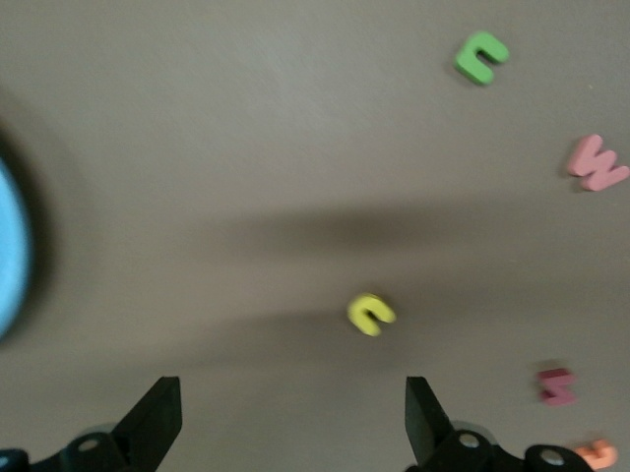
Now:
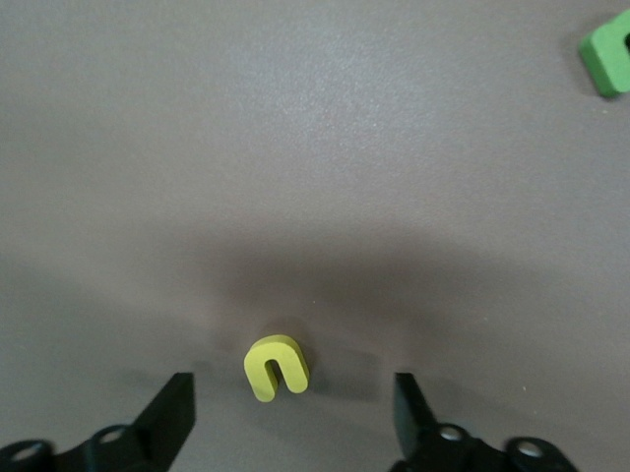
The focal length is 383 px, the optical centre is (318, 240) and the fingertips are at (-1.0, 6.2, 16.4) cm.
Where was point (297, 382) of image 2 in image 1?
[388, 317]
